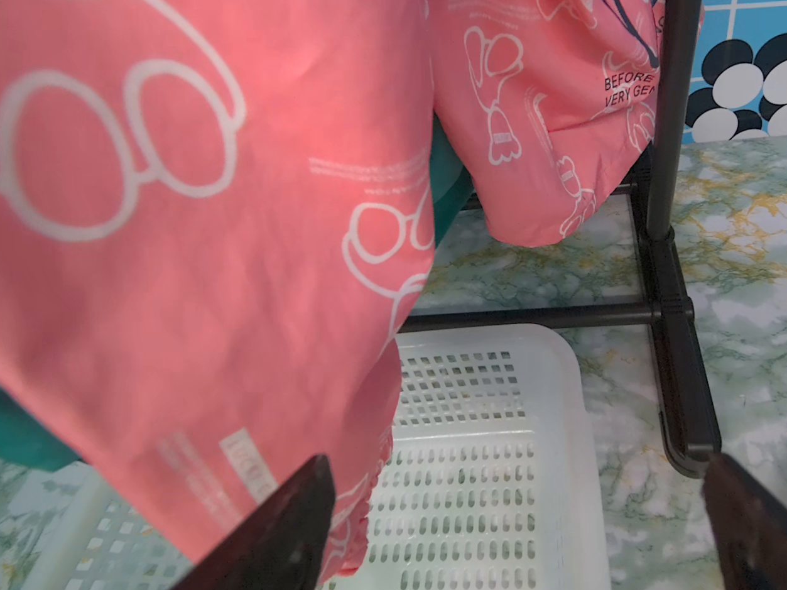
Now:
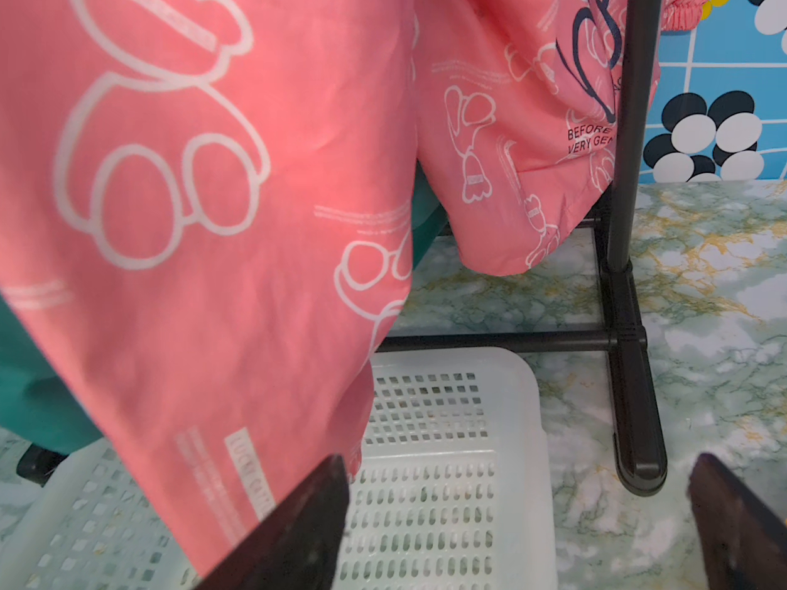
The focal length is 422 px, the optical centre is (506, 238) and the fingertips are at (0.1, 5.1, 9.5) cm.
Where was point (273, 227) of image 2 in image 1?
[260, 187]
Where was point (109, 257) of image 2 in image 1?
[35, 225]
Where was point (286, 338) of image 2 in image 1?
[287, 323]
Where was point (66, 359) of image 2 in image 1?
out of view
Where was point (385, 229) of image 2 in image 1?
[398, 187]
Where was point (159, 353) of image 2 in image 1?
[123, 346]
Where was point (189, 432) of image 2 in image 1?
[174, 438]
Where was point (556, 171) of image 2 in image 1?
[590, 129]
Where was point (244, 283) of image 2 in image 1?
[228, 258]
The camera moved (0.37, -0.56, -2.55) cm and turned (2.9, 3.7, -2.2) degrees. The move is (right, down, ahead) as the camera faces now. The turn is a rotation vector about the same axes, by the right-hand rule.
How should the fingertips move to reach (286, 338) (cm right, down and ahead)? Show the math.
In image 1: (287, 323)
Lens distortion: small
With the camera's turn undone = (287, 323) rotated by (-2.9, -3.7, 2.2) degrees = (245, 340)
Parallax in x = 245 - 286 = -41 px
Pixels from centre = 245 - 506 = -261 px
Depth = (focal length * move right - pixels from centre * move ahead) / parallax = (422 * 0.37 - (-261) * (-2.55)) / (-41) = (156.14 - 665.55) / (-41) = -509.41 / (-41) = 12.4 cm
Right of the camera = (x - centre x) * depth / focal length = (286 - 506) * 12.4 / 422 = -6.5 cm
Down from the camera = (y - centre y) * depth / focal length = (338 - 238) * 12.4 / 422 = 2.9 cm
Offset = (right, down, depth) - fingertips = (-6.5, 2.9, 12.4) - (0.1, 5.1, 9.5) = (-6.6, -2.2, 2.9) cm
Between the fingers? no
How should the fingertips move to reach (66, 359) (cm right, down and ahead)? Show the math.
In image 1: out of view, so can't triangulate
Depth: about 9.2 cm
Right of the camera: about -9.7 cm
Down from the camera: about 2.5 cm
Offset = (right, down, depth) - fingertips = (-9.7, 2.5, 9.2) - (0.1, 5.1, 9.5) = (-9.8, -2.6, -0.3) cm
Between the fingers? no
